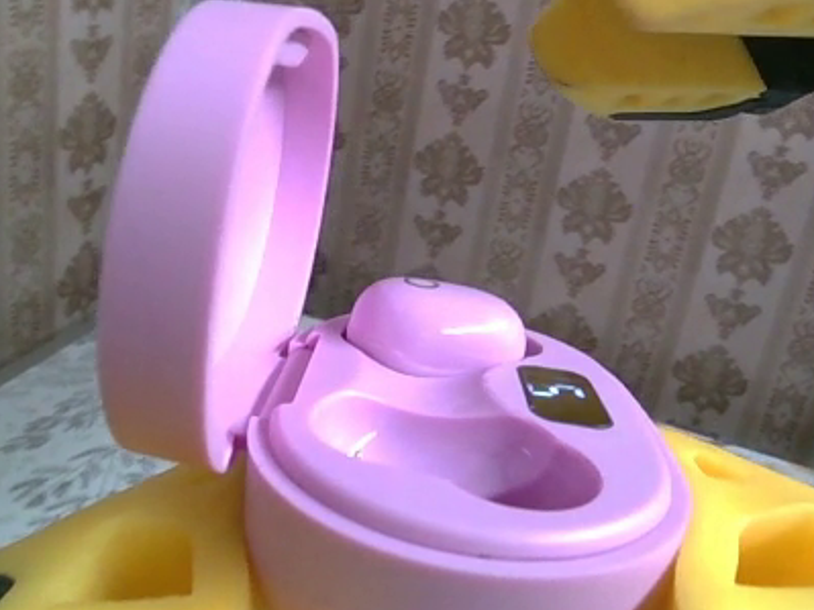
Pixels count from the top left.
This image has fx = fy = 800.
Question: What's the biggest dimension of the pinkish earbud?
Answer: The maximum extent of the pinkish earbud is roughly 2.0 cm.

Question: Could you figure out which of the lid and the small display seen at (562, 396) is farther away?
Answer: When the lid and the small display seen at (562, 396) are compared by camera distance, the farther is the small display.

Question: Camera distance of the pink charging case?
Answer: The camera is separated from the pink charging case by 5.8 cm.

Question: Tell me the distance between the pink charging case seen at (470, 504) and the lid seen at (217, 209).
Answer: The estimated distance from the lid seen at (217, 209) to the pink charging case seen at (470, 504) is 2.8 cm.

